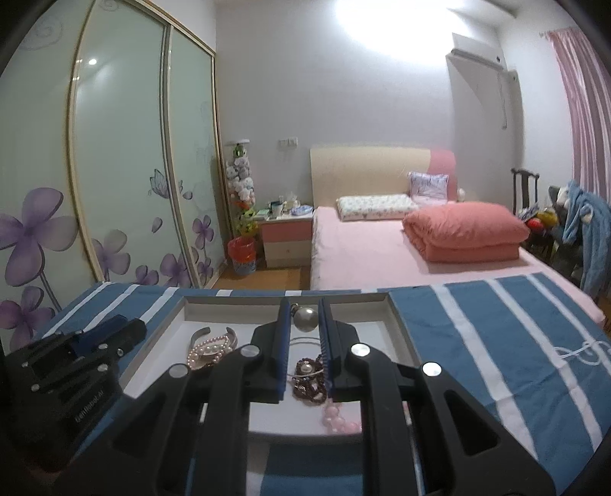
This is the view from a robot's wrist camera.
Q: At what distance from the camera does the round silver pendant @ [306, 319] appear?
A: About 11.6 cm from the camera.
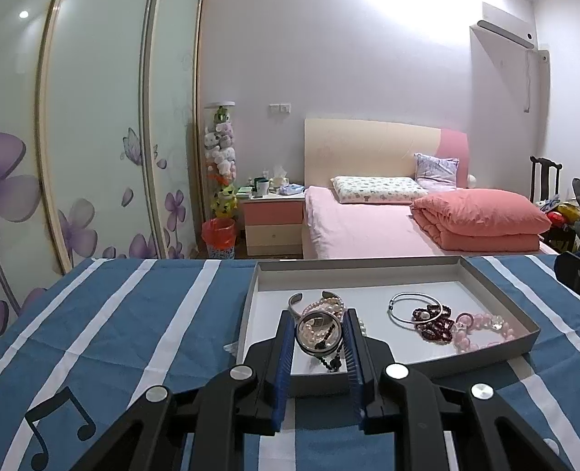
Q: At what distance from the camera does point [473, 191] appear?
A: About 128.3 cm from the camera.
